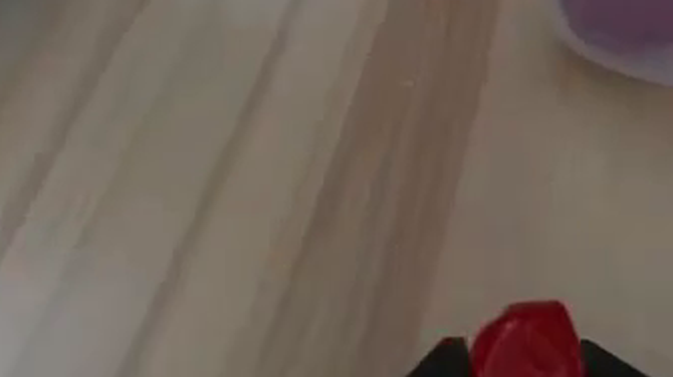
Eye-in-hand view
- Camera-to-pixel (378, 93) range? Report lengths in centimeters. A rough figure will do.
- Depth: 15 cm.
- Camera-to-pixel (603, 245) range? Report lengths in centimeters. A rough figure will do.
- Depth: 12 cm.
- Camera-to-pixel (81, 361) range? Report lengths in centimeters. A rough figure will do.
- Depth: 13 cm.
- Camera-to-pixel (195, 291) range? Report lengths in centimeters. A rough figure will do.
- Depth: 13 cm.
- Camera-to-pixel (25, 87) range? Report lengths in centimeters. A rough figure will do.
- Depth: 17 cm.
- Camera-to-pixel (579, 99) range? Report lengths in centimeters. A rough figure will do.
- Depth: 14 cm.
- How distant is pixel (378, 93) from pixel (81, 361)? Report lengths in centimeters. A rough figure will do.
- Around 8 cm, point to point.
